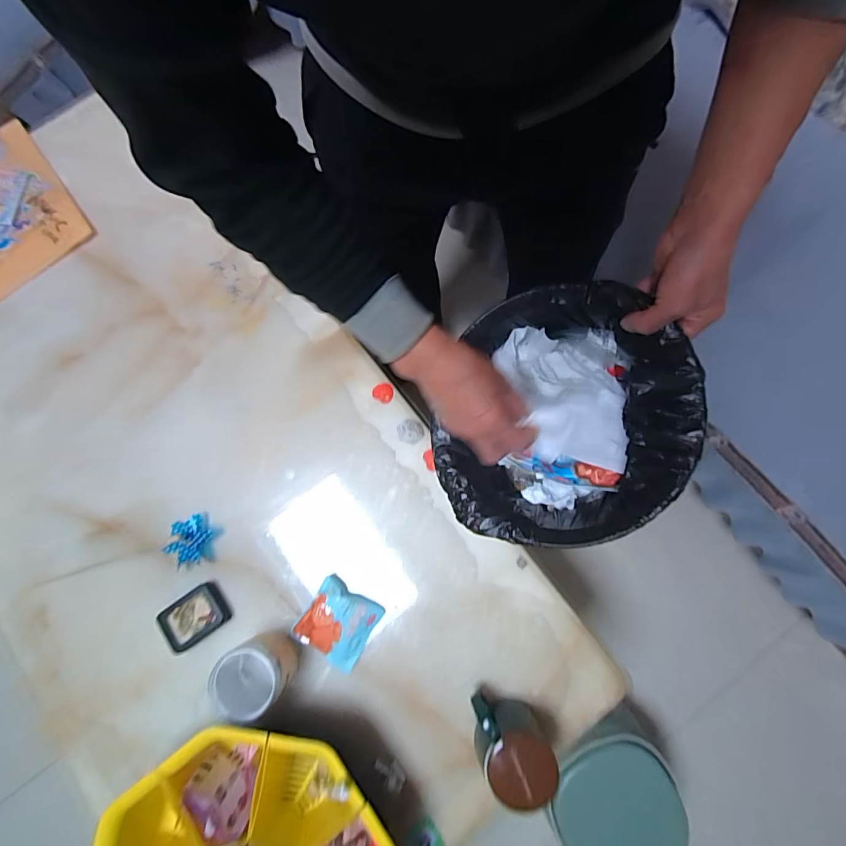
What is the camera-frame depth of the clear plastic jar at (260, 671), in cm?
58.3
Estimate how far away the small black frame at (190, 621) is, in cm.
63.0
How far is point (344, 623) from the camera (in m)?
0.609
